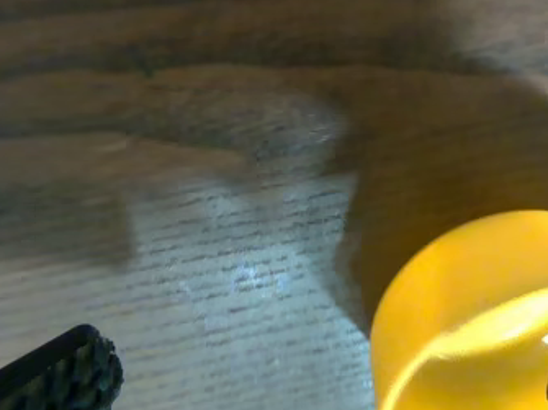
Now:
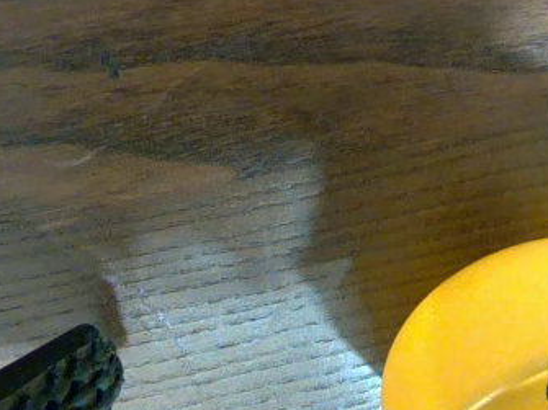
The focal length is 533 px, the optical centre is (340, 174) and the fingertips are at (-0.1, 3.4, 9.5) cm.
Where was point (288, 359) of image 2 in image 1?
[290, 323]
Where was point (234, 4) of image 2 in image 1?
[246, 17]
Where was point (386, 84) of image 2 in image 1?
[372, 83]
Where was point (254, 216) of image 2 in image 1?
[261, 194]
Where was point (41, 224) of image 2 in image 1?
[85, 200]
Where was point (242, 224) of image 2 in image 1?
[252, 201]
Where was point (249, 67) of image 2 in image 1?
[258, 69]
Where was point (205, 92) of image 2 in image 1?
[222, 89]
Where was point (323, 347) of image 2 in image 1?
[320, 313]
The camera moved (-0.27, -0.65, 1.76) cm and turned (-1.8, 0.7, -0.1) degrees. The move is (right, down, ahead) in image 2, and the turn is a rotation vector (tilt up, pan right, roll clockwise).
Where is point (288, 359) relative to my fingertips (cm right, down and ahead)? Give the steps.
In image 1: (290, 323)
Lens distortion: small
Without the rotation = (290, 323) rotated by (1.8, -0.7, 0.1) degrees = (284, 305)
Parallax in y = 305 − 359 = -54 px
Pixels from centre = 305 − 174 = 131 px
Depth = (focal length × move down − pixels from centre × move ahead) / parallax = (533 × (-0.65) − 131 × 1.76) / (-54) = (-346.45 − 230.56) / (-54) = -577.01 / (-54) = 10.7 cm
Right of the camera = (x − centre x) × depth / focal length = (288 − 340) × 10.7 / 533 = -1.0 cm
Down from the camera = (y − centre y) × depth / focal length = (359 − 174) × 10.7 / 533 = 3.7 cm
Offset = (right, down, depth) − fingertips = (-1.0, 3.7, 10.7) − (-0.1, 3.4, 9.5) = (-0.9, 0.3, 1.2) cm
Between the fingers? maybe
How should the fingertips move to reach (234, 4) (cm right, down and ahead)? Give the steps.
In image 1: (246, 17)
Lens distortion: small
Without the rotation = (246, 17) rotated by (1.8, -0.7, 0.1) degrees = (239, -2)
Parallax in y = -2 − 4 = -6 px, too small to triangulate
Estimated depth ≈ 8.0 cm
Right of the camera = (x − centre x) × depth / focal length = (234 − 340) × 8.0 / 533 = -1.6 cm
Down from the camera = (y − centre y) × depth / focal length = (4 − 174) × 8.0 / 533 = -2.6 cm
Offset = (right, down, depth) − fingertips = (-1.6, -2.6, 8.0) − (-0.1, 3.4, 9.5) = (-1.5, -6.0, -1.5) cm
Between the fingers? no
